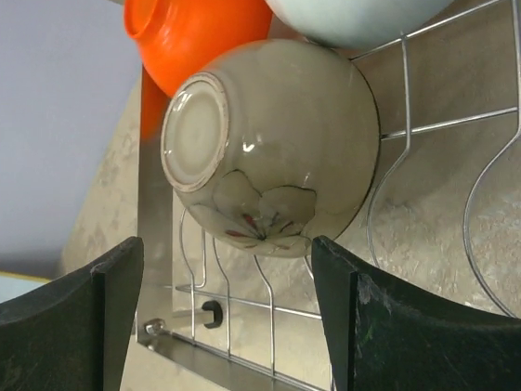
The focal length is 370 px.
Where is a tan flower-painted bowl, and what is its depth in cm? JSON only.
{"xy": [270, 132], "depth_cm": 13.8}
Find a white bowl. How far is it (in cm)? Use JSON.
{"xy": [346, 13], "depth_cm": 14.3}
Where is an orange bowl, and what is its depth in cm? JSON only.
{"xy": [183, 22], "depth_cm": 20.0}
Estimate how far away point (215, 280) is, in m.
0.32
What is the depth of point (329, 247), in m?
0.13
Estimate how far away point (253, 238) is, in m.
0.16
